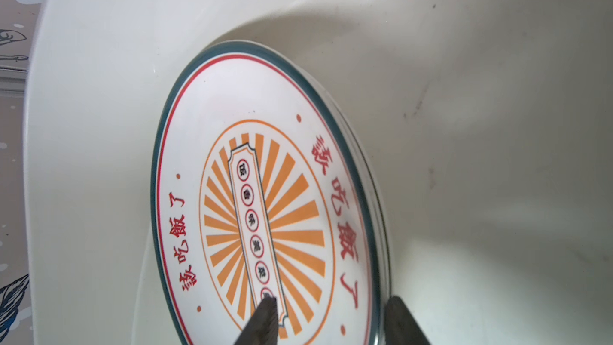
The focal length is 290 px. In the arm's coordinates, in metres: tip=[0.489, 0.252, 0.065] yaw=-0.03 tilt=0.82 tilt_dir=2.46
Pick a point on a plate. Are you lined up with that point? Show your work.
Plate: at (268, 218)
Going straight down, the gripper lands at: (360, 288)
Error right in the image ≈ -0.056 m
Error up in the image ≈ 0.016 m
Image right, in the arm's axes = (cos(yaw), sin(yaw)) = (cos(-0.03), sin(-0.03)) = (1.000, -0.030)
Image up, in the arm's axes = (-sin(yaw), cos(yaw)) = (0.030, 1.000)
Move = error right × image right + error up × image up = -0.056 × (1.000, -0.030) + 0.016 × (0.030, 1.000) = (-0.056, 0.018) m
New position = tip + move = (0.489, 0.252) + (-0.056, 0.018) = (0.433, 0.270) m
Length of the move = √((-0.056)² + 0.018²) = 0.059 m
Lined up (within 0.02 m)? 0.059 ≥ 0.02, so no
